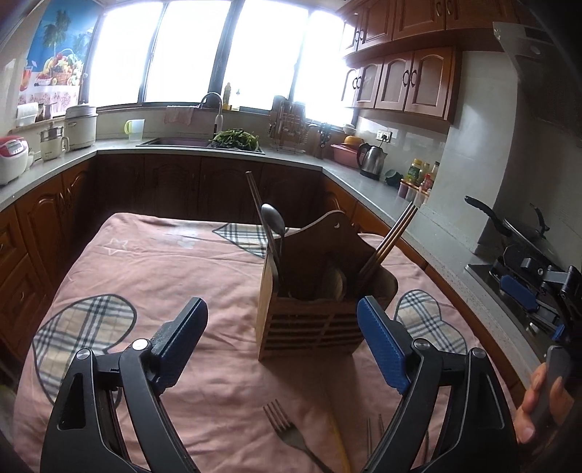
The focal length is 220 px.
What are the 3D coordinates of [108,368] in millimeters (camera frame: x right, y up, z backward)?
(-64, -48, -55)

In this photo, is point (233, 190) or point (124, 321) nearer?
point (124, 321)

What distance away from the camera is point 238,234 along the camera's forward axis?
51.8cm

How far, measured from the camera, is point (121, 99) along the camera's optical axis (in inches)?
53.09

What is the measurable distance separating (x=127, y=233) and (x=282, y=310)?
410 mm

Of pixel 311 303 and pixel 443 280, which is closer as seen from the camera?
pixel 311 303

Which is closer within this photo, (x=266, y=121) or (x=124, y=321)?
(x=124, y=321)

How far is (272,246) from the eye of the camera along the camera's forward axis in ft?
0.779

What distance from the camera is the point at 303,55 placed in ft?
4.943

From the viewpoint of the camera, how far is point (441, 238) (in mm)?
665

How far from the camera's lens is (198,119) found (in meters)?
1.466

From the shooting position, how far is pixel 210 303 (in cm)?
32.0

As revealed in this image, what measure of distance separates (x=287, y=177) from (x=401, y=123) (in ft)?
3.063

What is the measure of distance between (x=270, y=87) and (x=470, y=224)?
1795mm

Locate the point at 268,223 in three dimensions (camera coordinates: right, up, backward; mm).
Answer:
(-12, 16, -227)

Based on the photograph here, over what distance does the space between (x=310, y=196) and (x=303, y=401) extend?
1.264 meters

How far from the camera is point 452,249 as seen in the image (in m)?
0.595

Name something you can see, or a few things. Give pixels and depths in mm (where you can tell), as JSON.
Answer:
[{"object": "fork", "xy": [287, 432]}, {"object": "pink cloth", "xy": [152, 262], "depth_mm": 366}, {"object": "wooden utensil holder", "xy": [319, 313], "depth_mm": 222}, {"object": "spoon", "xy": [274, 219], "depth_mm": 228}]
